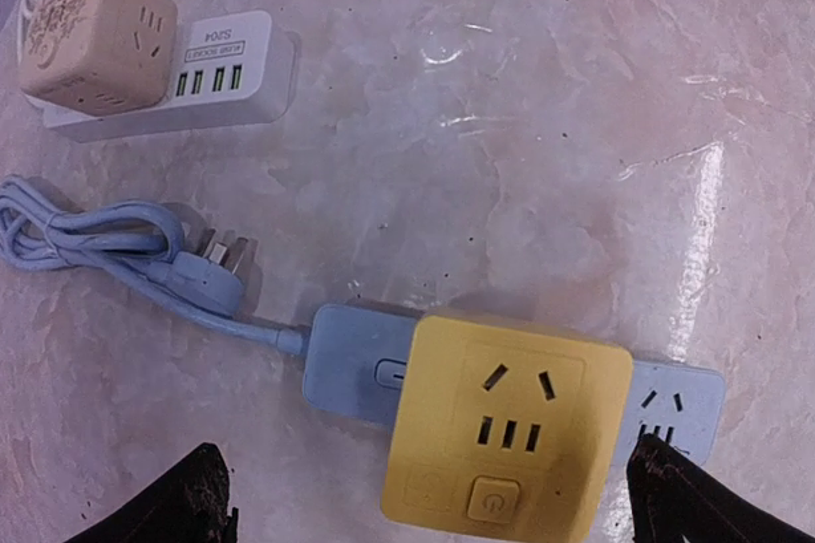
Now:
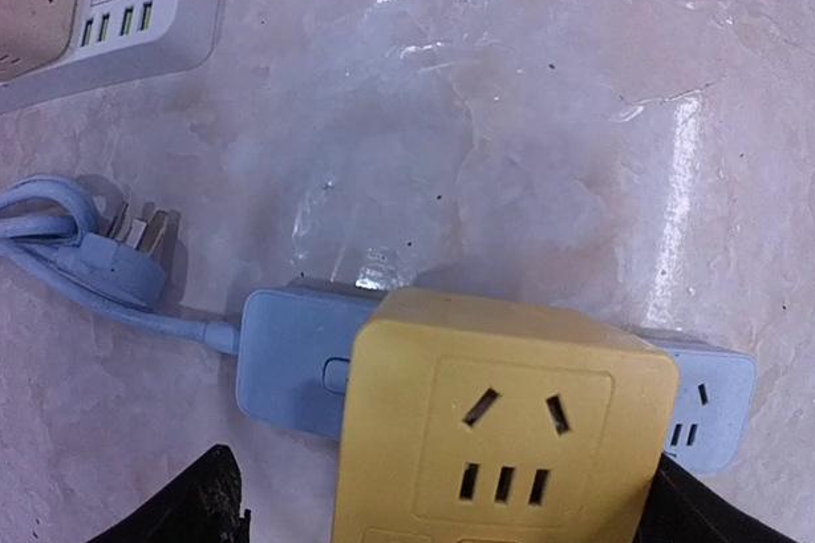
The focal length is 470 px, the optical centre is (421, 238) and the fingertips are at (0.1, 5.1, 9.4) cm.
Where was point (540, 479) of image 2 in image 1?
[534, 432]
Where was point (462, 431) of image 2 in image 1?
[481, 393]
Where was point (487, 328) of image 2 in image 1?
[501, 327]
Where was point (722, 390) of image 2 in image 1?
[695, 400]
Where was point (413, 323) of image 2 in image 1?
[451, 318]
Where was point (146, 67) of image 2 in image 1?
[231, 117]
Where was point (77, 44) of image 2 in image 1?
[173, 93]
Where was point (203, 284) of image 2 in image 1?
[274, 300]
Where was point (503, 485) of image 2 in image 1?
[508, 434]
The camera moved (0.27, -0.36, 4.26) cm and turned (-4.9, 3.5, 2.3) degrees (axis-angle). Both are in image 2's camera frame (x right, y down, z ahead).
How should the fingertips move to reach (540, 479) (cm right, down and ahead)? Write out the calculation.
In image 1: (534, 432)
Lens distortion: large, but it mostly cancels out here
Without the rotation = (534, 432) rotated by (4.9, -3.5, -2.3) degrees = (508, 380)
Parallax in y = 380 - 479 = -99 px
Pixels from centre = 380 - 238 = 142 px
Depth = (focal length · move down - pixels from centre · move ahead) / parallax = (470 · (-0.36) - 142 · 4.26) / (-99) = (-169.2 - 604.92) / (-99) = -774.12 / (-99) = 7.8 cm
Right of the camera ≈ 2.2 cm
Down from the camera ≈ 4.5 cm
Offset = (right, down, depth) - fingertips = (2.2, 4.5, 7.8) - (0.1, 5.1, 9.4) = (2.1, -0.6, -1.6) cm
Between the fingers? maybe
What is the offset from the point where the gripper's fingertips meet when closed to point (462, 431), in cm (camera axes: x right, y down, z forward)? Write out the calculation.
In image 1: (481, 393)
Lens distortion: small
Without the rotation = (481, 393) rotated by (4.9, -3.5, -2.3) degrees = (456, 347)
Parallax in y = 347 - 431 = -84 px
Pixels from centre = 347 - 238 = 109 px
Depth = (focal length · move down - pixels from centre · move ahead) / parallax = (470 · (-0.36) - 109 · 4.26) / (-84) = (-169.2 - 464.34) / (-84) = -633.54 / (-84) = 7.5 cm
Right of the camera ≈ 0.7 cm
Down from the camera ≈ 3.3 cm
Offset = (right, down, depth) - fingertips = (0.7, 3.3, 7.5) - (0.1, 5.1, 9.4) = (0.6, -1.8, -1.9) cm
Between the fingers? no
